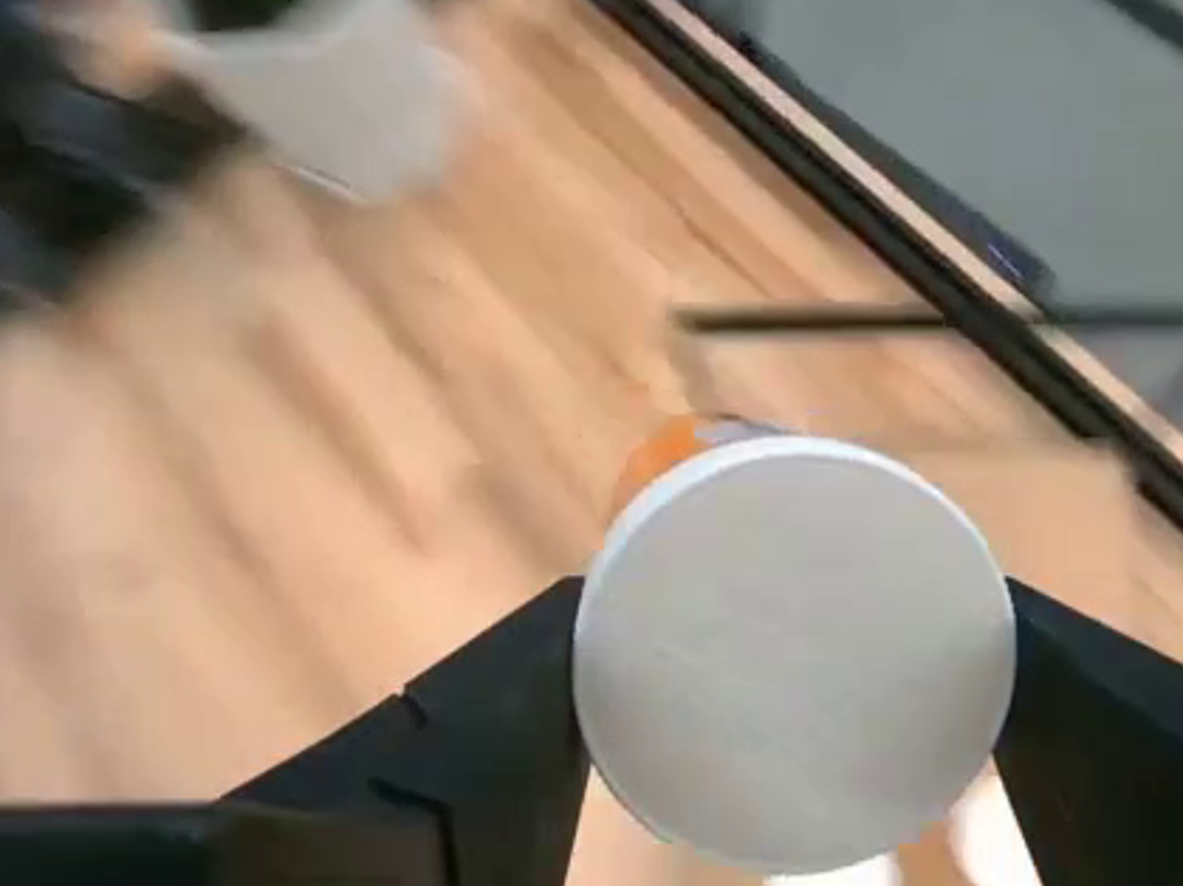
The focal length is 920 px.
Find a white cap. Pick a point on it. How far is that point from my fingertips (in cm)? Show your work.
Where the fingertips would meet: at (796, 610), depth: about 10.9 cm
White cap: at (794, 658), depth: about 9.2 cm
Ahead = object depth - fingertip depth = 9.2 - 10.9 = -1.7 cm
Right of the fingertips: about -0.2 cm
Down from the fingertips: about 0.2 cm
Straight-line distance = sqrt(ahead^2 + right^2 + down^2) = sqrt((-1.7)^2 + (-0.2)^2 + 0.2^2) = 1.7 cm
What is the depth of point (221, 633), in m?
0.519
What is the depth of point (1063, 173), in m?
1.572
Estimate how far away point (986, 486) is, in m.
0.446
